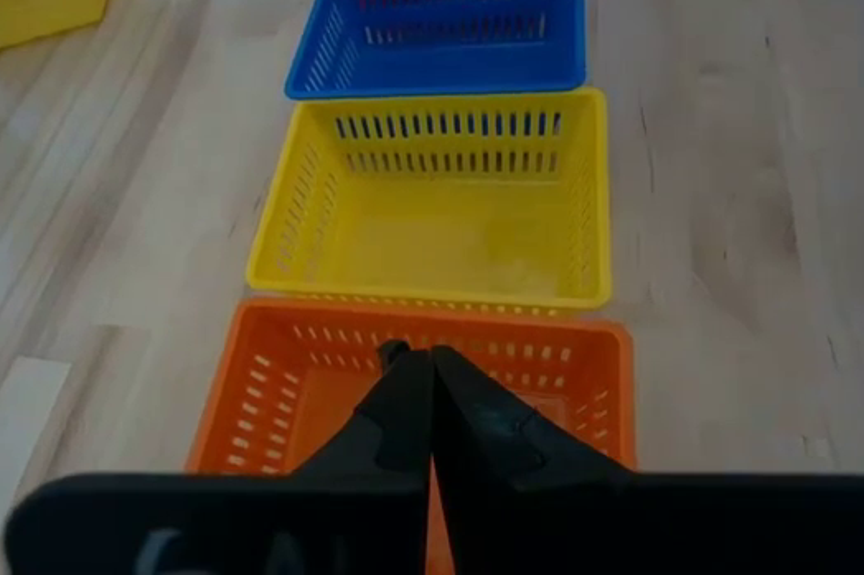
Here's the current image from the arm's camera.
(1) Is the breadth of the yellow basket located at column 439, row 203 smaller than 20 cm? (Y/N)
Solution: Y
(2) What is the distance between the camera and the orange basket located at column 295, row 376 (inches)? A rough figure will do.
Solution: Looks like 10 in.
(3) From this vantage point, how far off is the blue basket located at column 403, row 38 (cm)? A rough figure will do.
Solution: Roughly 36 cm.
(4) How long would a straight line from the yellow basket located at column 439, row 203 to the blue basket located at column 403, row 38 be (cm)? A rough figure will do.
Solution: ~13 cm
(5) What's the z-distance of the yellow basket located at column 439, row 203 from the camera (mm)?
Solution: It's 306 mm away.
